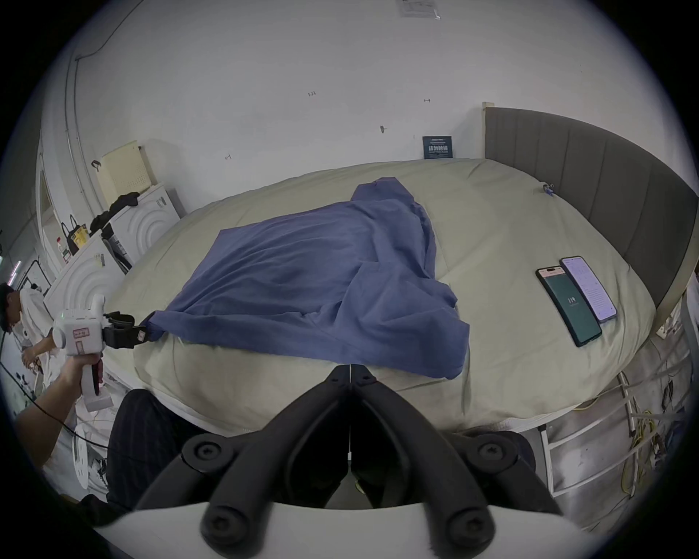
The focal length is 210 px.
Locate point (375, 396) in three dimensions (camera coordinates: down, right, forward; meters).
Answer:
(0.048, 0.011, 0.076)

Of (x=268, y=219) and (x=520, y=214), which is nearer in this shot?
(x=520, y=214)

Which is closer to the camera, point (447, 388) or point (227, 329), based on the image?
point (447, 388)

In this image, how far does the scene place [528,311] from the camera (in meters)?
0.23

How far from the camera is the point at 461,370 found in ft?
0.67

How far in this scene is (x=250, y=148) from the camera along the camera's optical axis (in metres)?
1.02

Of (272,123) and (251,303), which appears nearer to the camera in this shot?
(251,303)

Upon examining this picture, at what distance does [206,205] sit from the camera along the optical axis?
3.846 feet

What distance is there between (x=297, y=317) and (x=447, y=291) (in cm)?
22.4

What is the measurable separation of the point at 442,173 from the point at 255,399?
86.7cm

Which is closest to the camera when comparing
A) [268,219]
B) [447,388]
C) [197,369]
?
[447,388]

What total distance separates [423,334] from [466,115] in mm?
1274

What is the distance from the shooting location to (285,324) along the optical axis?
11.21 inches

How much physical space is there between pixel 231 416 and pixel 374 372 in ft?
0.68

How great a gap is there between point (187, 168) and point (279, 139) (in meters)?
0.79

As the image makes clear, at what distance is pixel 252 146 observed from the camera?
1.01m

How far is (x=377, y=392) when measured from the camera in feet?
0.26

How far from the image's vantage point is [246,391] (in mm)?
234

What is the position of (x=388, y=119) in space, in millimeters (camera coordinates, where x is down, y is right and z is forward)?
(-871, 209, 887)

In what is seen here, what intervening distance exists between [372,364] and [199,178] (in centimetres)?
166.9

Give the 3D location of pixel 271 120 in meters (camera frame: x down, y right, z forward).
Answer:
(-0.918, -0.448, 0.904)

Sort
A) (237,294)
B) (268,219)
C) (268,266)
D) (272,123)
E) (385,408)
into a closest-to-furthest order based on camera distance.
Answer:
(385,408) < (237,294) < (268,266) < (268,219) < (272,123)

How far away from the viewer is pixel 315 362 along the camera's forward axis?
10.07 inches
